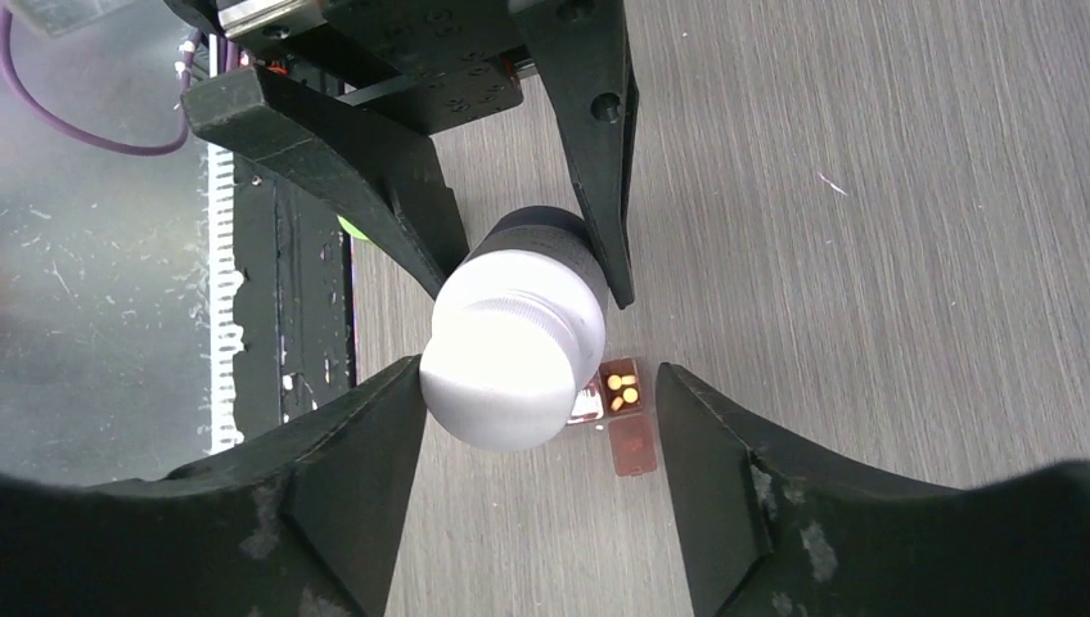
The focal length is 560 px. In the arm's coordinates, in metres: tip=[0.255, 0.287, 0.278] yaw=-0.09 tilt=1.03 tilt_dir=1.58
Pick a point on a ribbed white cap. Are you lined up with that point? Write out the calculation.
Ribbed white cap: at (501, 352)
Spot straight below the gripper: (536, 373)
Gap right in the image ≈ -0.004 m
Gap up in the image ≈ 0.004 m
Image right, in the arm's axes = (cos(yaw), sin(yaw)) = (cos(-0.09), sin(-0.09)) = (0.996, -0.090)
Image up, in the arm's axes = (-sin(yaw), cos(yaw)) = (0.090, 0.996)
Move = gap right * image right + gap up * image up = -0.004 * (0.996, -0.090) + 0.004 * (0.090, 0.996) = (-0.004, 0.004) m
New position = tip + move = (0.255, 0.287) + (-0.004, 0.004) = (0.251, 0.291) m
Length of the move = sqrt((-0.004)^2 + 0.004^2) = 0.006 m
Lined up (within 0.02 m)? 0.006 < 0.02, so yes
